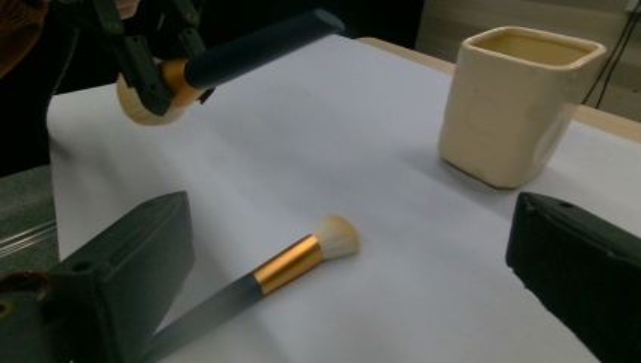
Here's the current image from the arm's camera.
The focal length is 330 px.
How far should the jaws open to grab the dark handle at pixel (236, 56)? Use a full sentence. A gripper closing on the dark handle at pixel (236, 56) needs an opening of about 1.2 centimeters.
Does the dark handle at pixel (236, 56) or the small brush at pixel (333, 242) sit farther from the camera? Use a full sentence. Looking at the dark handle at pixel (236, 56) and the small brush at pixel (333, 242), the one further back is the small brush.
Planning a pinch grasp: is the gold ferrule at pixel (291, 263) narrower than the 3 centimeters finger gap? Yes
